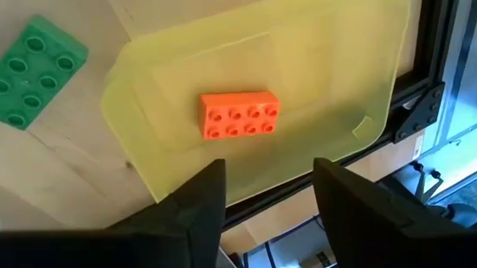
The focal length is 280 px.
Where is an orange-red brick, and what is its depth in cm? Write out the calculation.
Pixel: (241, 114)
Edges: (203, 117), (279, 112)
Size in pixels = √((279 − 203)² + (117 − 112)²) = 76 px
Actual size ≈ 6.3 cm
Distance = focal length × actual size / size in pixels = 280 × 6.3 / 76 = 23.2 cm
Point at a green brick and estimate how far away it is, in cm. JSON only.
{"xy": [24, 83], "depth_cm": 16.0}
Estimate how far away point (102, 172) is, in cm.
23.9
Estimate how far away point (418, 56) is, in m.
0.288
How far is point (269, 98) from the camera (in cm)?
23.4
